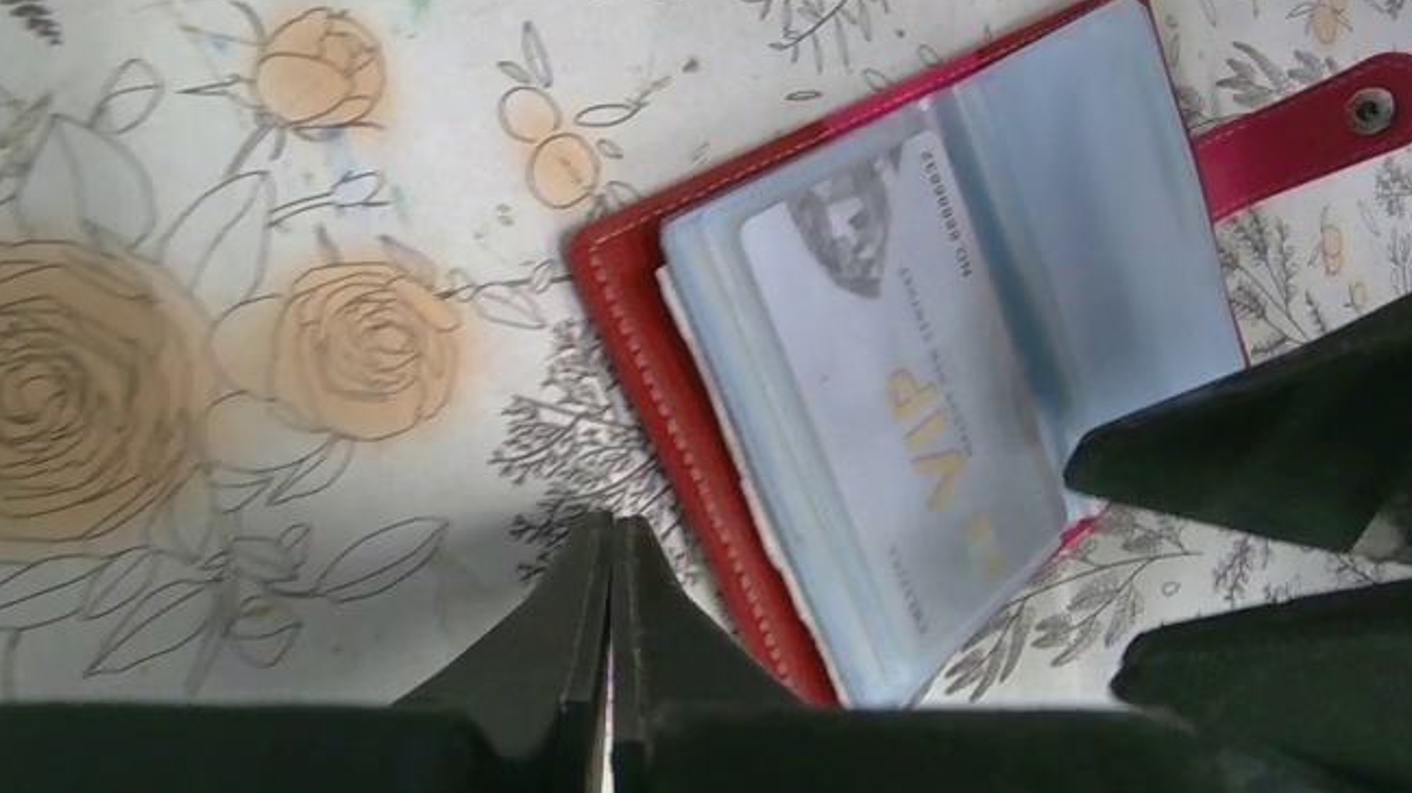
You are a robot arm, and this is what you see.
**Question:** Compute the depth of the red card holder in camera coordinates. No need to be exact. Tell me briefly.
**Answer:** Maybe 19 cm.

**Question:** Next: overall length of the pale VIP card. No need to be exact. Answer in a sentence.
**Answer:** I'd say 9 cm.

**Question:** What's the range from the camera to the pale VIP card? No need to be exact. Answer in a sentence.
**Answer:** That's 17 cm.

